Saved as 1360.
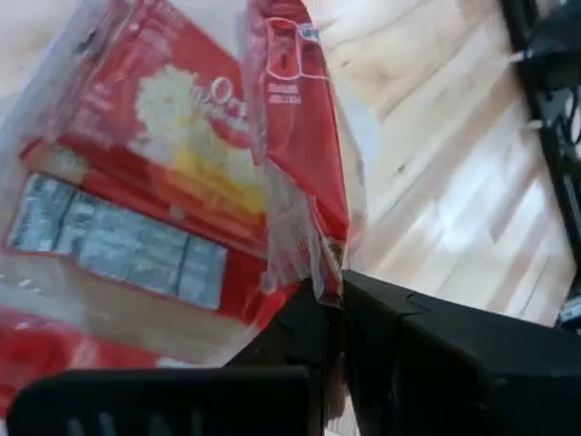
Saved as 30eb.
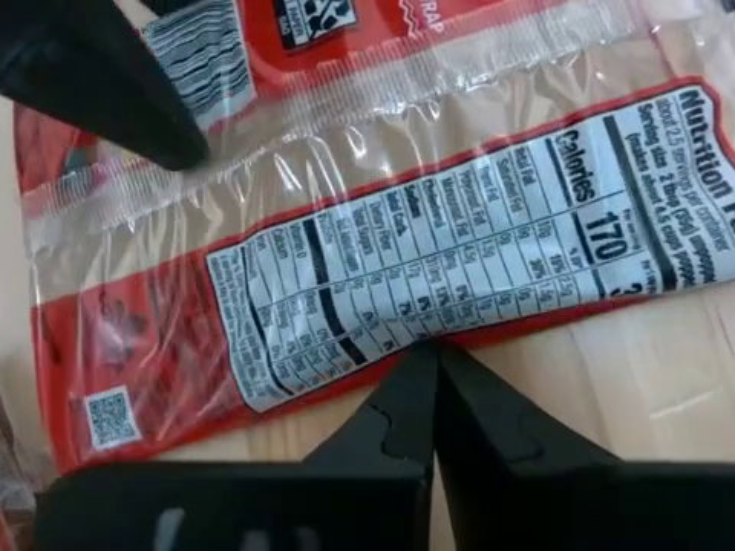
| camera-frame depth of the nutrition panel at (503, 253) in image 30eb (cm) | 9.7 |
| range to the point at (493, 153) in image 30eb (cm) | 9.9 |
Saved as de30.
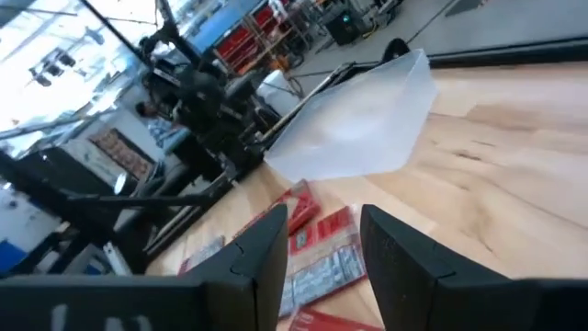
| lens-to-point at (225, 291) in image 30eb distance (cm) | 10.8 |
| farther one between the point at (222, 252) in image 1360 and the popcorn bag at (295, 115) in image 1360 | point at (222, 252) in image 1360 |
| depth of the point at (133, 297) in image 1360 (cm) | 23.9 |
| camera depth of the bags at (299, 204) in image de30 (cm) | 43.5 |
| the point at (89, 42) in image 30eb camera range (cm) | 7.2 |
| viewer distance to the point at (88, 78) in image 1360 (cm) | 23.6 |
